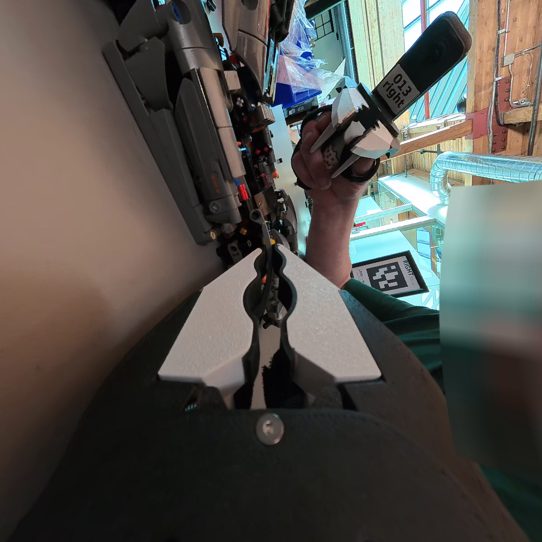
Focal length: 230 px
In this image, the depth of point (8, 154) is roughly 69 mm.
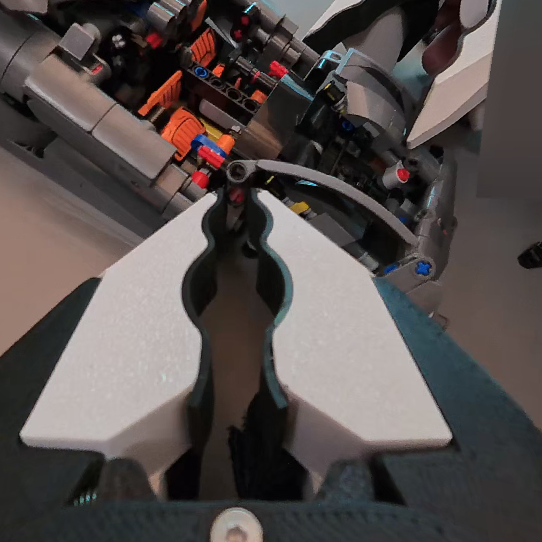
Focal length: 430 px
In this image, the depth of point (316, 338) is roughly 81 mm.
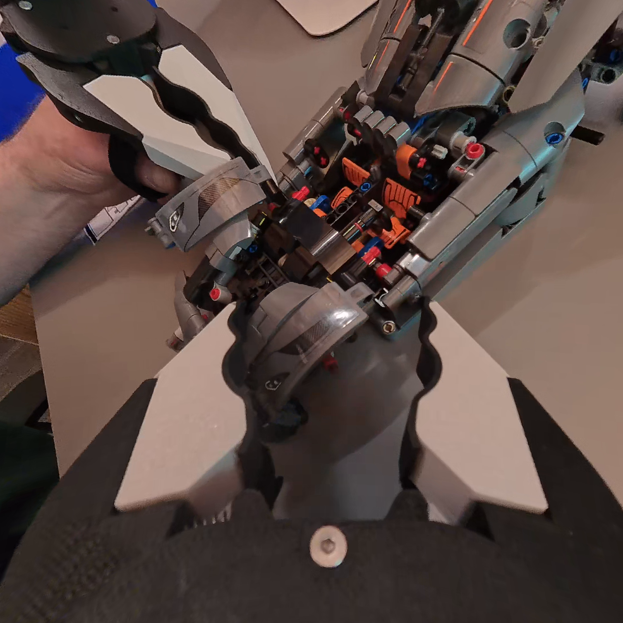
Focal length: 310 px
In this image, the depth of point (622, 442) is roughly 104 mm.
